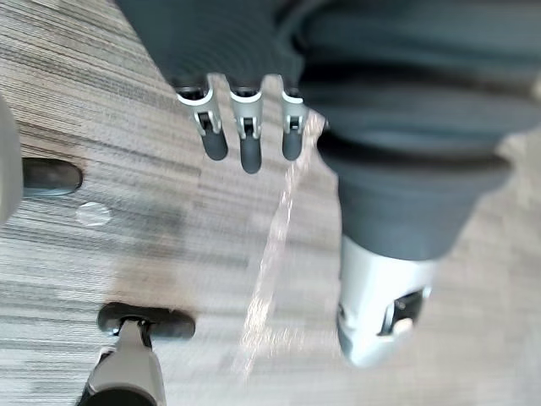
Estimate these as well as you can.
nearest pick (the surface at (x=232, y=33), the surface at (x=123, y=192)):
The surface at (x=232, y=33).
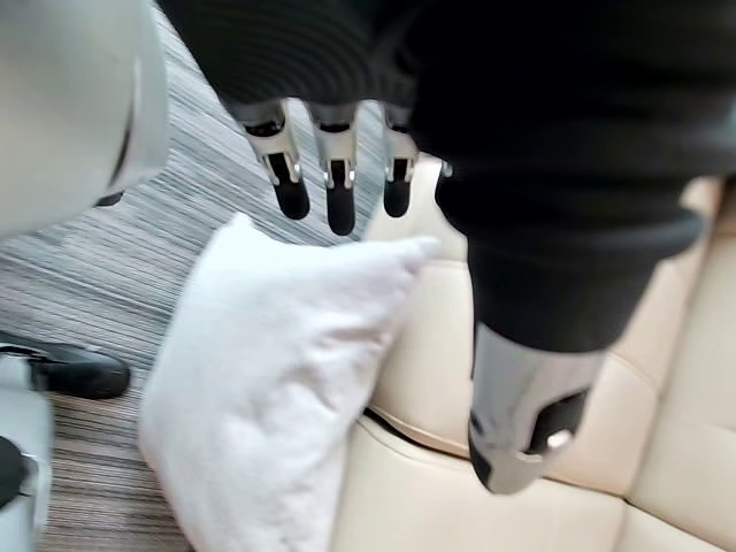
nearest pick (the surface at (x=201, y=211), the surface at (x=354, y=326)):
The surface at (x=354, y=326).
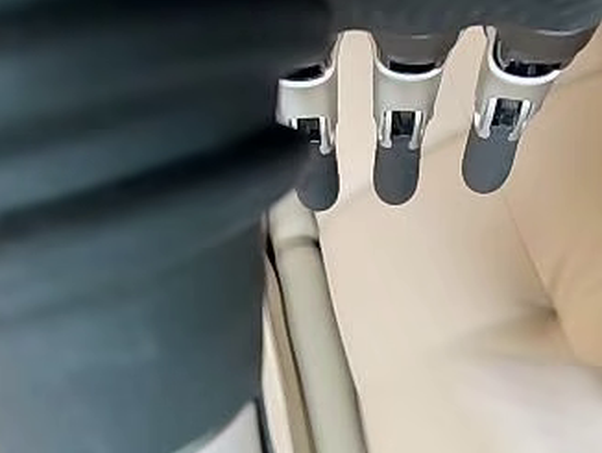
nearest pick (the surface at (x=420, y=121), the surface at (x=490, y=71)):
The surface at (x=490, y=71).
